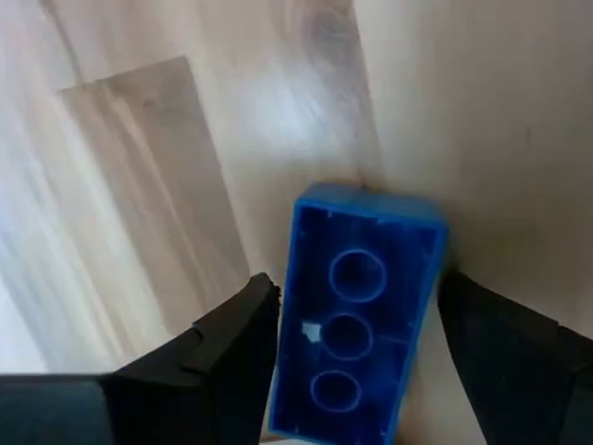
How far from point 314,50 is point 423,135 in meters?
0.033

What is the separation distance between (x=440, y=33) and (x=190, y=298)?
0.326 feet

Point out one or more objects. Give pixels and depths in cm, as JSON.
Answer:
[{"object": "blue brick", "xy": [356, 310], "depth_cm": 9.3}]

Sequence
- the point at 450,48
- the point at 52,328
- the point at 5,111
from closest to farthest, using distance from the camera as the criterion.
the point at 450,48 < the point at 5,111 < the point at 52,328

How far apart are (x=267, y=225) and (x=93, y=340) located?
0.077 meters

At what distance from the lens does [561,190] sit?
0.092 metres

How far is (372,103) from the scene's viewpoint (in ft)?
0.315

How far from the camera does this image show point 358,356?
9.3cm

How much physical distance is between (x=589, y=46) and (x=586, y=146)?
0.071ft

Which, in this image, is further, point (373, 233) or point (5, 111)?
point (5, 111)

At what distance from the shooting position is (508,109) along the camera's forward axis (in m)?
0.089

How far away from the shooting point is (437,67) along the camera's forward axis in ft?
0.296

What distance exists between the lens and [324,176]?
0.104 meters

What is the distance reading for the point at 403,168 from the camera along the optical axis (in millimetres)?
99

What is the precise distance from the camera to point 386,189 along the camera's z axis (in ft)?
0.332

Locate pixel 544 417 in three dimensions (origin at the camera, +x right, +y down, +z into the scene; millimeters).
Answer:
(40, 31, 61)

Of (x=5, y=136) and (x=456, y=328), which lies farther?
(x=5, y=136)

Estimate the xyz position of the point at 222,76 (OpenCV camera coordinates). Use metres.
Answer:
(-0.018, -0.037, 0.102)
